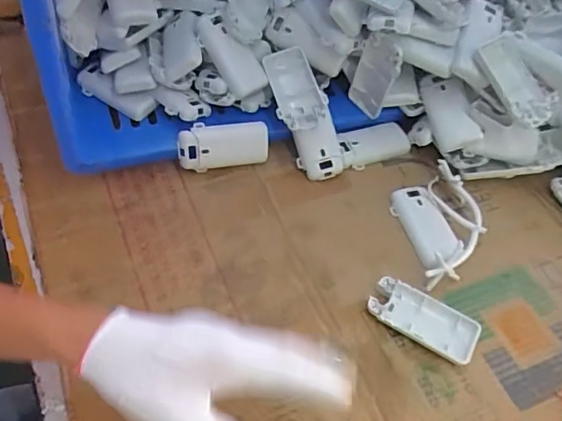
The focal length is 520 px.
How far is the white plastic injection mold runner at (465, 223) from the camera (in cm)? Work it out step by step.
Edges: (438, 159), (435, 286)
True span ≈ 12.8 cm
Span in pixels = sqrt((438 - 435)^2 + (286 - 159)^2) = 127 px
Depth = focal length * true span / span in pixels = 520 * 12.8 / 127 = 52.4 cm
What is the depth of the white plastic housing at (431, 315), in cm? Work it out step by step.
Edges: (369, 296), (473, 353)
True span ≈ 10.7 cm
Span in pixels = sqrt((473 - 369)^2 + (353 - 296)^2) = 119 px
Depth = focal length * true span / span in pixels = 520 * 10.7 / 119 = 46.8 cm
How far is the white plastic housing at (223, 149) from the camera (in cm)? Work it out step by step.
Edges: (177, 148), (269, 145)
True span ≈ 9.7 cm
Span in pixels = sqrt((269 - 177)^2 + (148 - 145)^2) = 92 px
Depth = focal length * true span / span in pixels = 520 * 9.7 / 92 = 54.8 cm
